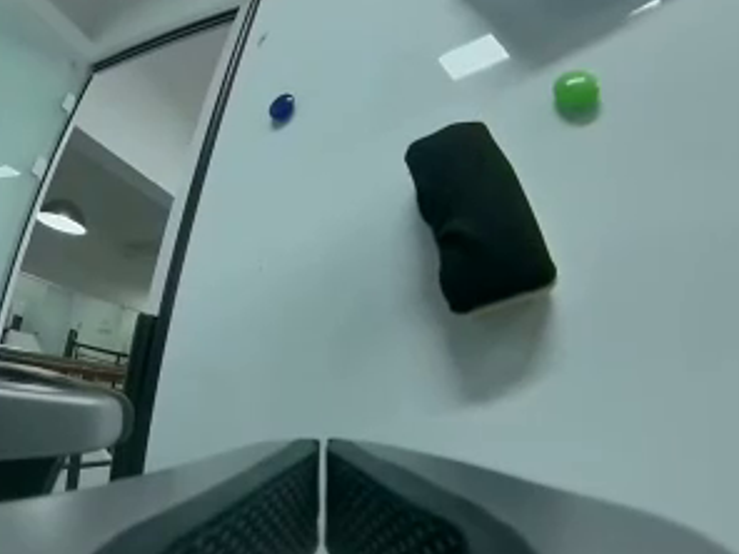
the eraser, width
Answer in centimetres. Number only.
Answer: 5.3
